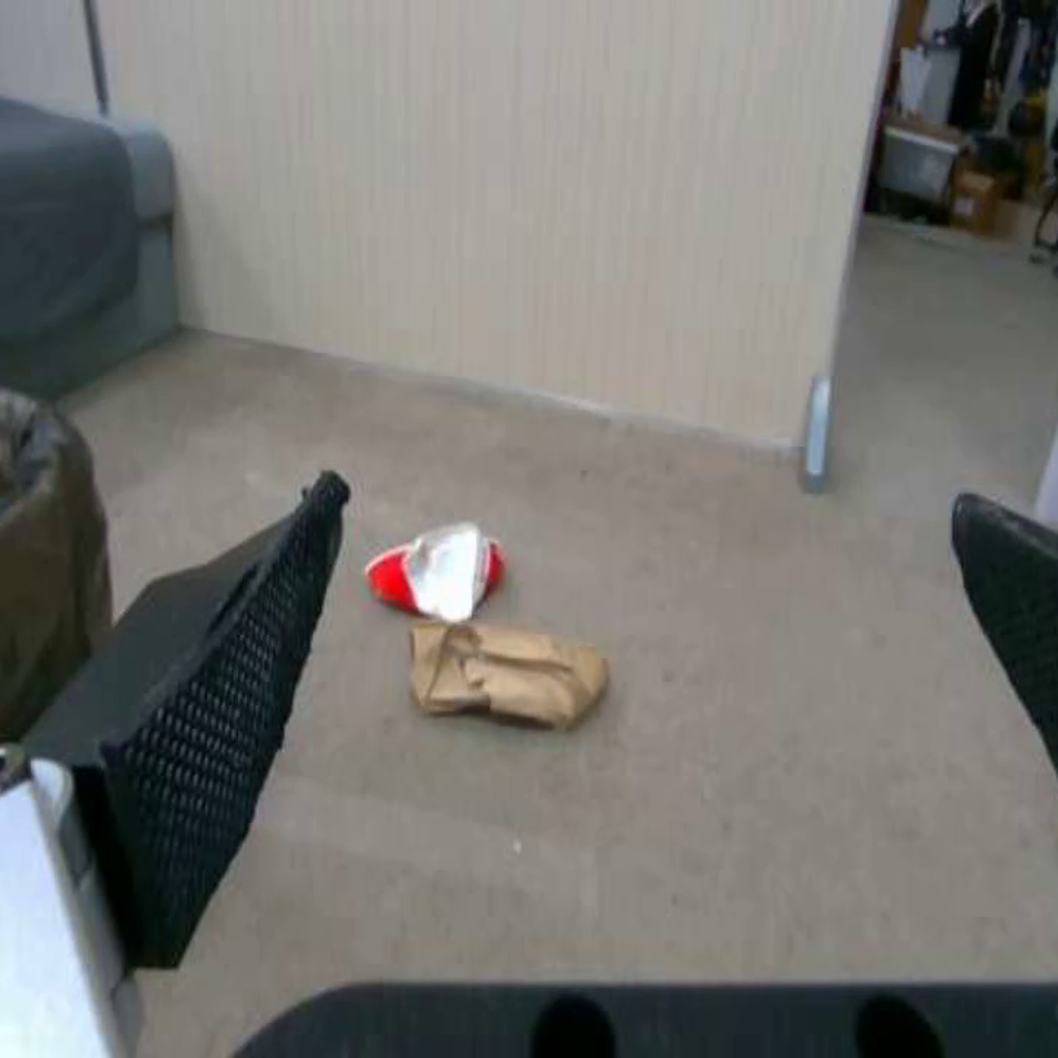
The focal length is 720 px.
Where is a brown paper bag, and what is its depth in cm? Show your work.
Location: (534, 678)
Opposite edges: (412, 662), (604, 687)
Size in pixels = sqrt((604 - 412)^2 + (687 - 662)^2) = 194 px
Physical size ≈ 19.1 cm
Depth = focal length * physical size / size in pixels = 720 * 19.1 / 194 = 70.9 cm
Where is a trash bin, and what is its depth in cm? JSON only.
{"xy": [0, 567], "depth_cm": 38.3}
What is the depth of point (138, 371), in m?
1.263
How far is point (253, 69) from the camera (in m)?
1.240
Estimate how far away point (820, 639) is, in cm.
87.8
